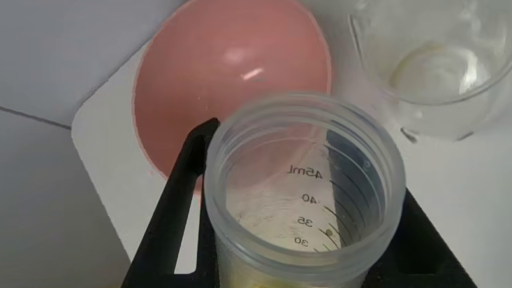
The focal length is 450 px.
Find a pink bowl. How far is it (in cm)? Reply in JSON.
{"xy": [237, 50], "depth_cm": 35.9}
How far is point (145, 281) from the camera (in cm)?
7.7
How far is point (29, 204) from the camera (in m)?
0.543
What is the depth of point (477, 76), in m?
0.310
